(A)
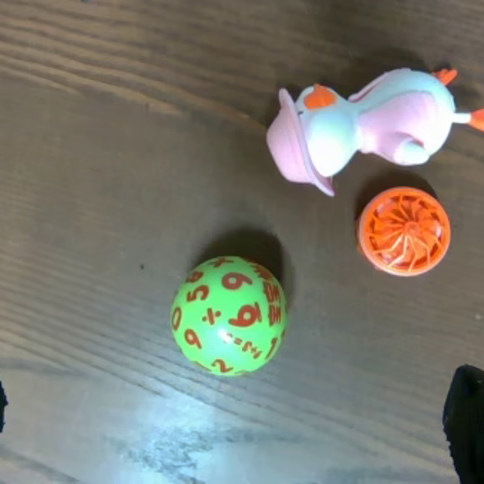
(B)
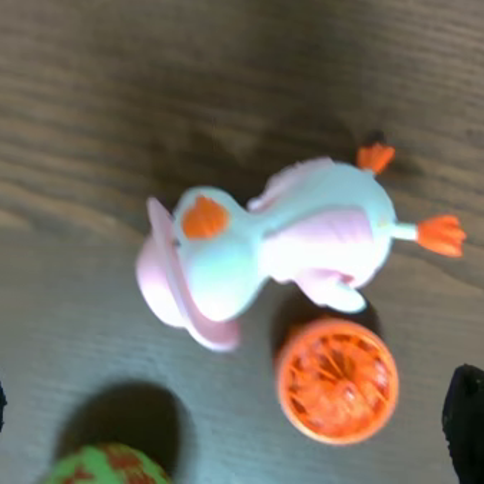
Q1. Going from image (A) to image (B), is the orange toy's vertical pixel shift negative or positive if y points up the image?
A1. Negative

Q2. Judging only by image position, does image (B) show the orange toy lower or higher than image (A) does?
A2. Lower

